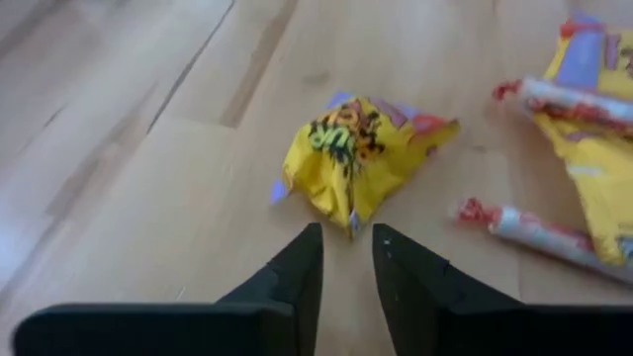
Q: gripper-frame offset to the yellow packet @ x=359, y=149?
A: right: 0.5cm, up: 2.4cm, forward: 2.4cm
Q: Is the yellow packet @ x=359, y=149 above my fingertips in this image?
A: yes
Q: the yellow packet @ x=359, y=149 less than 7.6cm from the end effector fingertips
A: yes
